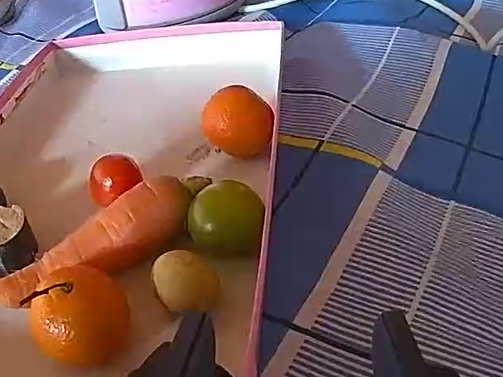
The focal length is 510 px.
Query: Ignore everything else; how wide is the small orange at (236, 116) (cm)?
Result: I'd put it at 3.9 centimetres.
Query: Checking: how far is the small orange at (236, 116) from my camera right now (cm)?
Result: Depth: 25.8 centimetres.
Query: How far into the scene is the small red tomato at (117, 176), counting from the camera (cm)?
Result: I'd estimate 23.9 centimetres.
